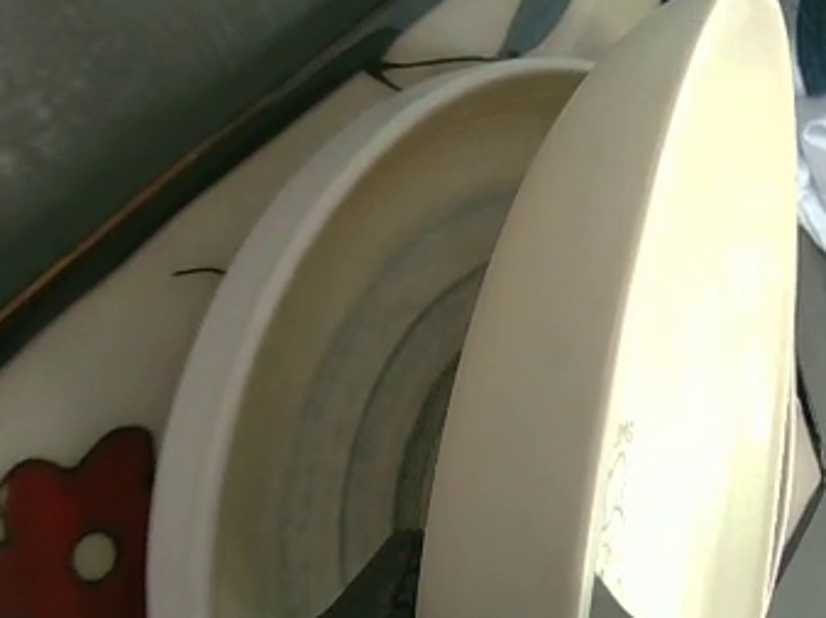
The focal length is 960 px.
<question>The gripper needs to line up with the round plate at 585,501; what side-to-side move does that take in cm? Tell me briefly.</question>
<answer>Best guess: 1.0 cm to the right.</answer>
